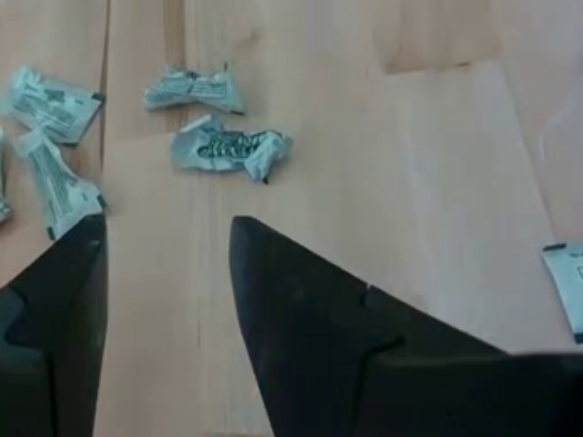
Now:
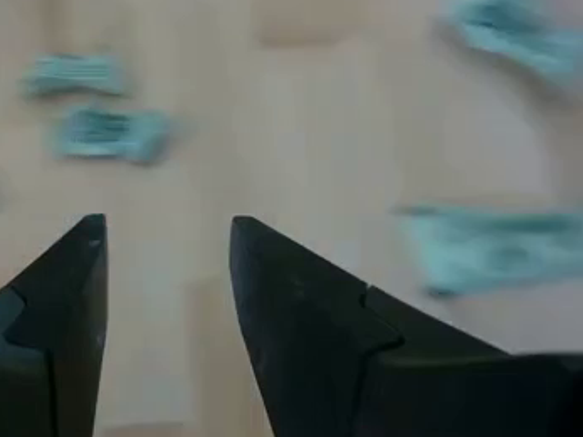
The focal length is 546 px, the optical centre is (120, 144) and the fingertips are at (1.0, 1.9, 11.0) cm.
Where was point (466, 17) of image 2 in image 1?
out of view
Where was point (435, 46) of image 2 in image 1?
out of view
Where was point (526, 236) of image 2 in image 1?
out of view
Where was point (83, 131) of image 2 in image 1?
[200, 146]
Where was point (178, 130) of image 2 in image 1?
[297, 149]
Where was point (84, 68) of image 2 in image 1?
[204, 85]
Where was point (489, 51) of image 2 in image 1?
out of view
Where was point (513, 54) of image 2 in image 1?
out of view
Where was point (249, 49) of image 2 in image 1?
[373, 72]
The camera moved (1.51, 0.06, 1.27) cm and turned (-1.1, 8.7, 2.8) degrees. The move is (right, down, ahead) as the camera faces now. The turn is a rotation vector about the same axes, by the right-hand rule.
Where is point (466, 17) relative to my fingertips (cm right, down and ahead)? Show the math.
In image 1: out of view, so can't triangulate
Depth ≈ 20.7 cm
Right of the camera ≈ 13.3 cm
Down from the camera ≈ -4.9 cm
From the fingertips = (right, down, depth) - fingertips = (13.3, -4.9, 20.7) - (1.0, 1.9, 11.0) = (12.3, -6.8, 9.7) cm
Between the fingers? no
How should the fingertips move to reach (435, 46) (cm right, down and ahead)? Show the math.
In image 1: out of view, so can't triangulate
Depth ≈ 21.6 cm
Right of the camera = (x - centre x) · depth / focal length = (435 - 120) · 21.6 / 546 = 12.5 cm
Down from the camera = (y - centre y) · depth / focal length = (46 - 144) · 21.6 / 546 = -3.9 cm
From the fingertips = (right, down, depth) - fingertips = (12.5, -3.9, 21.6) - (1.0, 1.9, 11.0) = (11.5, -5.8, 10.6) cm
Between the fingers? no
